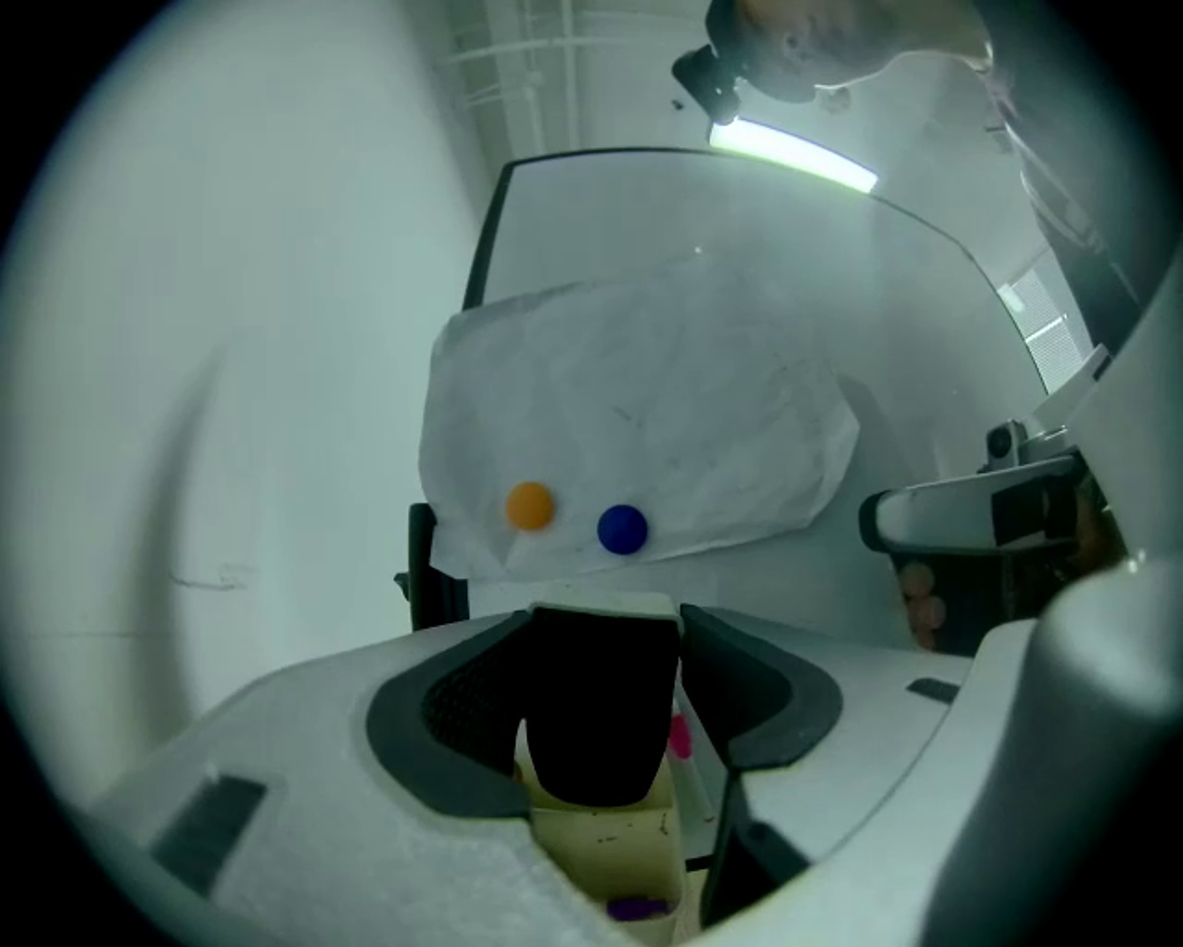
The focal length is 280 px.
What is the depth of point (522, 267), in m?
0.24
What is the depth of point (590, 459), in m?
0.18
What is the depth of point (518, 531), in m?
0.17
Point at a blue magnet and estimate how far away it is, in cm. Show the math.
Pixel: (621, 531)
Endpoints: (597, 529), (646, 529)
Apparent span = 646 - 597 = 49 px
Actual span ≈ 2.8 cm
Depth = focal length * actual span / apparent span = 280 * 2.8 / 49 = 16.0 cm
